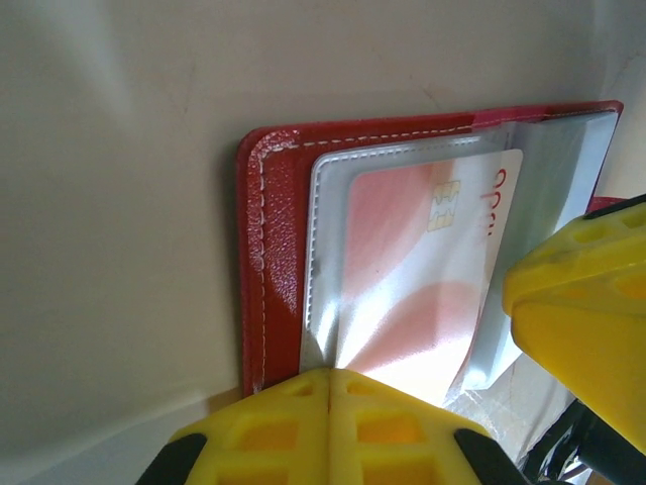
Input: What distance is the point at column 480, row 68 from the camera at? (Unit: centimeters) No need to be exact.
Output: 10 cm
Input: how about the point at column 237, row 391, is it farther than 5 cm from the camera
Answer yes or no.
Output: yes
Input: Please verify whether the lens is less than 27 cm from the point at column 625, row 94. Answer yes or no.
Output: yes
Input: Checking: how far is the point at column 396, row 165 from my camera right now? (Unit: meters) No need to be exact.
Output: 0.08 m
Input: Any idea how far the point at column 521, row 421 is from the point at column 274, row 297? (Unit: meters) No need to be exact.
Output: 0.25 m
